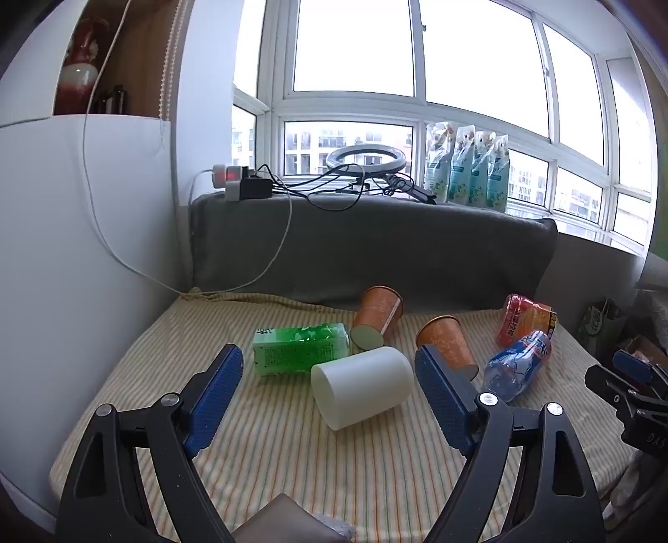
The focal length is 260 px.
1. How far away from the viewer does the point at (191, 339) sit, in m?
0.365
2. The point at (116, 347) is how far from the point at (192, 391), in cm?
41.2
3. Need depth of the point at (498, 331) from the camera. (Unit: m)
0.359
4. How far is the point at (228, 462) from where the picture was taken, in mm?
191
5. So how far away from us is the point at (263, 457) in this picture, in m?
0.203
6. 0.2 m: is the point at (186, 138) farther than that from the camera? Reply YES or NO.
YES
